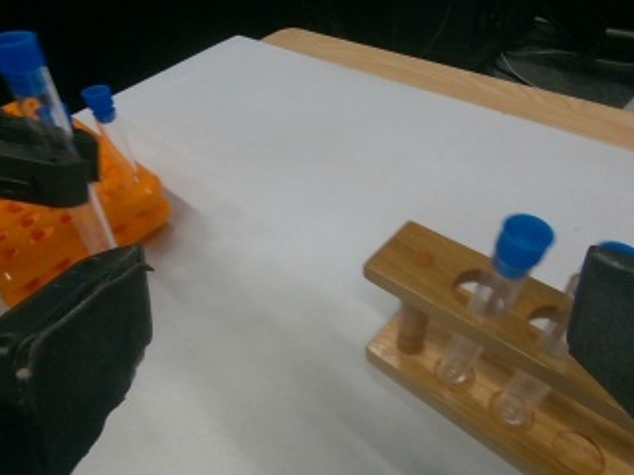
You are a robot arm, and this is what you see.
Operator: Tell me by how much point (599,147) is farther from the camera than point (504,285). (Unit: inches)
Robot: 7.9
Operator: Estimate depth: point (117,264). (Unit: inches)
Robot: 3.0
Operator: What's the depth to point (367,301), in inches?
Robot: 10.8
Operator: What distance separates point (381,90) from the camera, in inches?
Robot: 18.1
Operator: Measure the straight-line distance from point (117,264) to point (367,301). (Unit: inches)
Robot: 8.3
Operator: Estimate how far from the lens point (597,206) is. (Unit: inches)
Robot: 12.1
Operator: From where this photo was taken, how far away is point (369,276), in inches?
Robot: 7.3
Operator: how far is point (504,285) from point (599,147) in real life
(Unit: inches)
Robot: 10.9
